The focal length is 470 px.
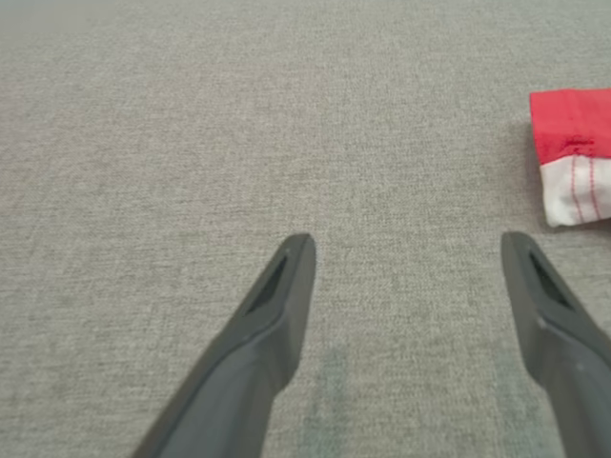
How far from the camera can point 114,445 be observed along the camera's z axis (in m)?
0.131

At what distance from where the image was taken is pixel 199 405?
7.1 centimetres

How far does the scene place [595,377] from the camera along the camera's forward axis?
61mm

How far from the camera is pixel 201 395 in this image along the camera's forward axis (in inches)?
2.85

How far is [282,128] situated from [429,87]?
7.1cm

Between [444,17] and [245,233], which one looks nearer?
[245,233]

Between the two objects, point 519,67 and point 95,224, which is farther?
point 519,67

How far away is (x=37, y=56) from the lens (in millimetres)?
285

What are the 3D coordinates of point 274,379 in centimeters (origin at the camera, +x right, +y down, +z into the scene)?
(-0.5, 2.5, 8.4)

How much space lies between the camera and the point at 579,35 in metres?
0.232

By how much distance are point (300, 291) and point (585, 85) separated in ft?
0.610

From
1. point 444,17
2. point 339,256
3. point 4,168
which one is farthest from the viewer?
point 444,17

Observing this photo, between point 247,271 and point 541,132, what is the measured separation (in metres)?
0.106

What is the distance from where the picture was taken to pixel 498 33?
24.4 cm

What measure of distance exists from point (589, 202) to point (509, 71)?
10.6 cm

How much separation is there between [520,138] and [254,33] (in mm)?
167

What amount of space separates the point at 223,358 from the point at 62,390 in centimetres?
8.6

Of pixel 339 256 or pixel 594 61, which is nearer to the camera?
pixel 339 256

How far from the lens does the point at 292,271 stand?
0.093 m

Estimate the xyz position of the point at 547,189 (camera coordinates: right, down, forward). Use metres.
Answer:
(0.077, -0.013, 0.138)

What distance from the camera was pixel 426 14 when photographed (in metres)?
0.271

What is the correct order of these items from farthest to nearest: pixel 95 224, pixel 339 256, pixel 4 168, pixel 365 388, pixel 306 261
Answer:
pixel 4 168 → pixel 95 224 → pixel 339 256 → pixel 365 388 → pixel 306 261

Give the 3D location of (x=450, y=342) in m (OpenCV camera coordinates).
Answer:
(0.041, 0.032, 0.128)
